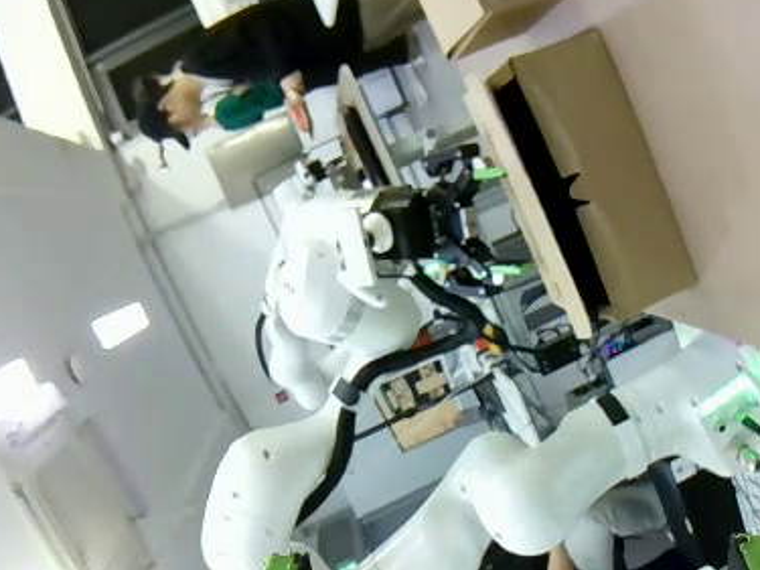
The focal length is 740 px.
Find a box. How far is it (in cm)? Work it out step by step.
Location: (554, 118)
Endpoints: (527, 53), (638, 310)
Size in the image = √((638 - 527)² + (310 - 53)²) = 280 px
True size ≈ 23.6 cm
Depth = focal length × true size / size in the image = 740 × 23.6 / 280 = 62.4 cm
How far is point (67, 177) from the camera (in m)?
4.504
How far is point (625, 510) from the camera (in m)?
2.891
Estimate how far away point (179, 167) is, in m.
5.465
